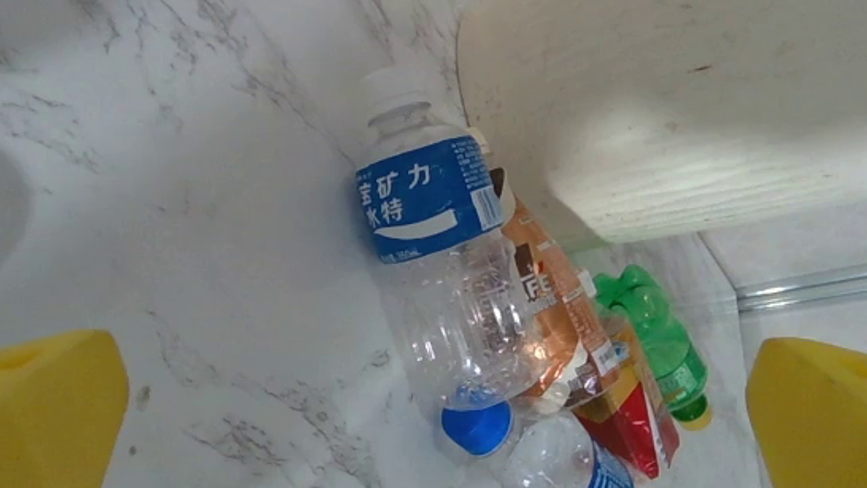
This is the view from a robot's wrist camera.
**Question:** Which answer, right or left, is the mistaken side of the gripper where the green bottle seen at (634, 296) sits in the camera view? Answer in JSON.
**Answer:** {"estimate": "left"}

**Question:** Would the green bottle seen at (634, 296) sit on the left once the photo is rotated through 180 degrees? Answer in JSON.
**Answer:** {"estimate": "yes"}

